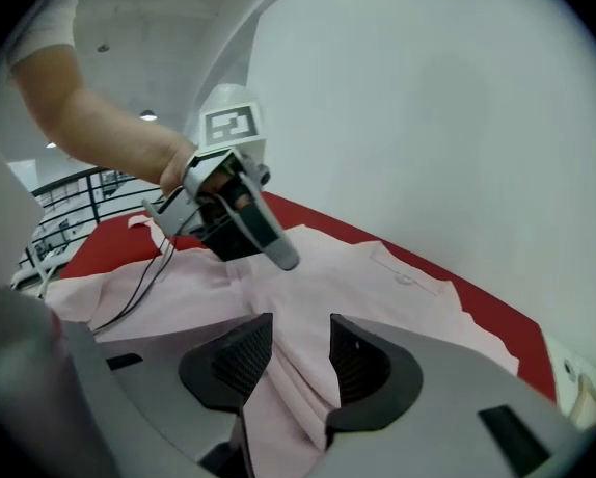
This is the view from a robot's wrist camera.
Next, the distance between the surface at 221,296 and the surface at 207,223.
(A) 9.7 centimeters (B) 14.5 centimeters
A
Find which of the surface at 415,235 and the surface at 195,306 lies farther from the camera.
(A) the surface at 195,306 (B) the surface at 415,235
B
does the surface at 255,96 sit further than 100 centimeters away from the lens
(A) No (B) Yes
A
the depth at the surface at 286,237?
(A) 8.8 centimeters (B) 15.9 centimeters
B
